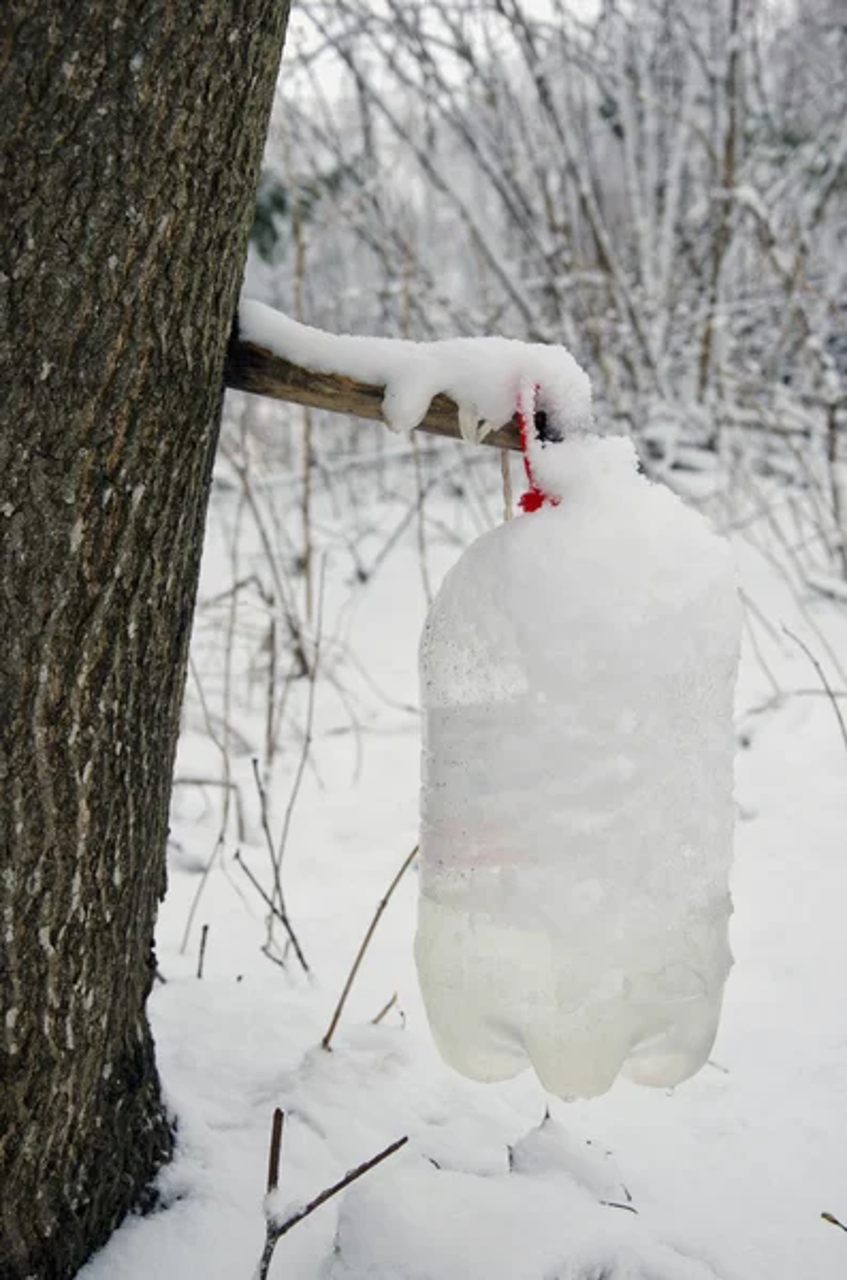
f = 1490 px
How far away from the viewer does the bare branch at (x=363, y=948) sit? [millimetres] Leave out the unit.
895

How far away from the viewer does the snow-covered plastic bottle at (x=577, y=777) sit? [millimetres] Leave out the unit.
720

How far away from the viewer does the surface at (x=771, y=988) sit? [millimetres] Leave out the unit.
1080

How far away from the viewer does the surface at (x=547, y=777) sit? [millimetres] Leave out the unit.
724

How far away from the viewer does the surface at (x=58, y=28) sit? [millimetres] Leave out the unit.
607

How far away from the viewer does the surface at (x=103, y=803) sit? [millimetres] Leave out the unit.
705

